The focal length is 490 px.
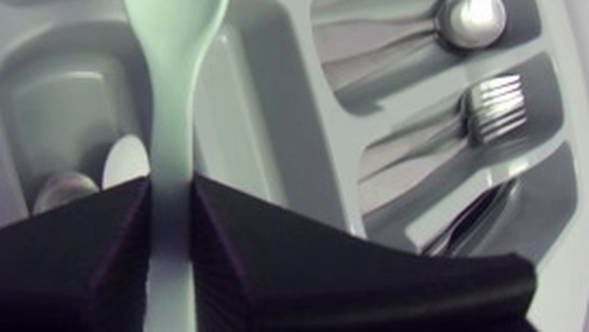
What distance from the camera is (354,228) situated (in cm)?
18.9

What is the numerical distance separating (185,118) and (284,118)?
0.098 meters

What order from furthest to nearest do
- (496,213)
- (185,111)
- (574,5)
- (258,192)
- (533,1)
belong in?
(574,5) → (496,213) → (533,1) → (258,192) → (185,111)

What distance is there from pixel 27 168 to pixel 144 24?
91 mm

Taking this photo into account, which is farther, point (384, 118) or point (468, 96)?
point (468, 96)

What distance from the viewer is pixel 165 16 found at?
0.308 ft

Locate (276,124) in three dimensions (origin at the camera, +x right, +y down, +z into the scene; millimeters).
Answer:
(-7, -16, 196)

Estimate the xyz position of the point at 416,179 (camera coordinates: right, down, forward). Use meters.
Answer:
(0.070, 0.009, 0.278)

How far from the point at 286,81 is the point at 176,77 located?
0.307 ft

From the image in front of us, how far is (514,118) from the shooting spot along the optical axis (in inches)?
13.34

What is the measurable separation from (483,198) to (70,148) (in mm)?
265

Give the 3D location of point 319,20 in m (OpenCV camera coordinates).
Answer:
(0.014, -0.072, 0.241)

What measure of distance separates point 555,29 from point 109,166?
50.8cm

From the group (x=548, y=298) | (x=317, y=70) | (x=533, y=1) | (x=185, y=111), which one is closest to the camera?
(x=185, y=111)

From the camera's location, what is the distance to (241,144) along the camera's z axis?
198 millimetres

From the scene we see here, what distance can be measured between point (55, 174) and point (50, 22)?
0.050m

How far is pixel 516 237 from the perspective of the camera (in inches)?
12.64

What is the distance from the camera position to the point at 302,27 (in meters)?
0.178

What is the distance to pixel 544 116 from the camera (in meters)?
0.329

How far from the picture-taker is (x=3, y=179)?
0.123 meters

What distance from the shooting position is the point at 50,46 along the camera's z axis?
0.141 meters

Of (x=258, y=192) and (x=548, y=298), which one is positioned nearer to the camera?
(x=258, y=192)

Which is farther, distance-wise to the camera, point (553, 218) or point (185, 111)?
point (553, 218)
